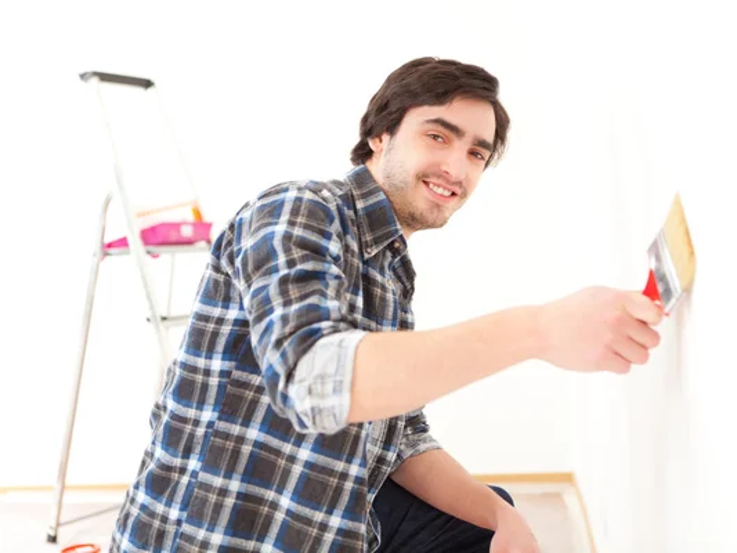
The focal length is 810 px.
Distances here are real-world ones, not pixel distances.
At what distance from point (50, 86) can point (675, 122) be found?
7.83 ft

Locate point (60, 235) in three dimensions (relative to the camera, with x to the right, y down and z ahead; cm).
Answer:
(-105, -14, 276)

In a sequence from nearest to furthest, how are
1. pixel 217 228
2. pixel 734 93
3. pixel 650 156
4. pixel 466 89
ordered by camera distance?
pixel 734 93 → pixel 650 156 → pixel 466 89 → pixel 217 228

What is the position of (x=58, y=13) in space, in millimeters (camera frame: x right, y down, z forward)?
(-1046, -889, 2727)

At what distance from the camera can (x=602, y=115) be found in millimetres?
1623

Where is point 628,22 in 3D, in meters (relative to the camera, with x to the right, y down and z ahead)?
(0.39, -0.38, 1.23)

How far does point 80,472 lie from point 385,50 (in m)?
1.76

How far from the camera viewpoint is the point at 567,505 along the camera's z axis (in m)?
2.50

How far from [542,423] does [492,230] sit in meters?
0.65

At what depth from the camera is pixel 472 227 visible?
2.63 meters

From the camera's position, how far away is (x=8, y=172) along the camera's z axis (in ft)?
9.00

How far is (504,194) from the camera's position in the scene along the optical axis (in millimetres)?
2602

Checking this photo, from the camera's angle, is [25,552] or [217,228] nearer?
[25,552]

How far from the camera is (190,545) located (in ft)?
3.54

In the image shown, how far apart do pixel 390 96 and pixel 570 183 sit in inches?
44.0

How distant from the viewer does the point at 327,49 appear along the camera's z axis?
8.72ft

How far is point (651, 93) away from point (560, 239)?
1596 mm

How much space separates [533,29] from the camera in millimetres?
2552

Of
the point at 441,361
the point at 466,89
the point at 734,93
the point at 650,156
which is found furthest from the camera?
the point at 466,89

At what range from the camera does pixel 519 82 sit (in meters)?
2.56

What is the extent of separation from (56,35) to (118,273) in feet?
2.73

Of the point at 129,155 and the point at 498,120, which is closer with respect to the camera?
the point at 498,120

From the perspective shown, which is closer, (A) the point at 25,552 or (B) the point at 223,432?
(B) the point at 223,432
